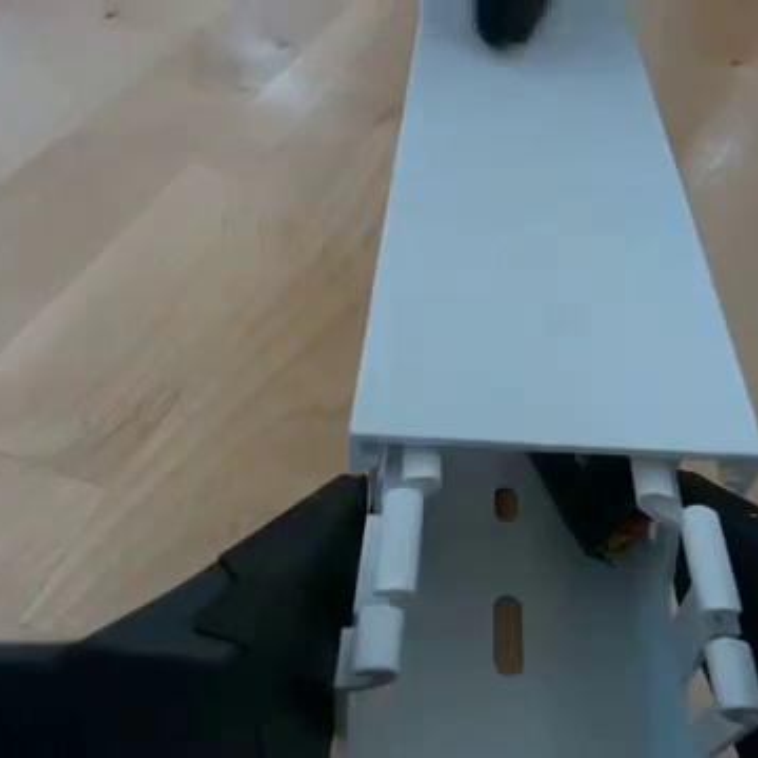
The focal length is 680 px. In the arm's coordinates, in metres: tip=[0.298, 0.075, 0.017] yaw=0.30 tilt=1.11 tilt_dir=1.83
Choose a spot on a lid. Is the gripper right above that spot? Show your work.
Lid: pixel (552, 251)
Going straight down, the gripper lands at: (524, 504)
Offset right in the picture ≈ 0.003 m
Offset up in the picture ≈ 0.031 m
Picture right, in the arm's axes = (cos(yaw), sin(yaw)) = (cos(0.30), sin(0.30)) = (0.955, 0.296)
Picture up, in the arm's axes = (-sin(yaw), cos(yaw)) = (-0.296, 0.955)
Move = offset right * picture right + offset up * picture up = 0.003 * (0.955, 0.296) + 0.031 * (-0.296, 0.955) = (-0.006, 0.030) m
New position = tip + move = (0.298, 0.075) + (-0.006, 0.030) = (0.292, 0.105) m
Distance to move = sqrt((-0.006)^2 + 0.030^2) = 0.031 m
Lined up (within 0.02 m)? 0.031 >= 0.02, so no
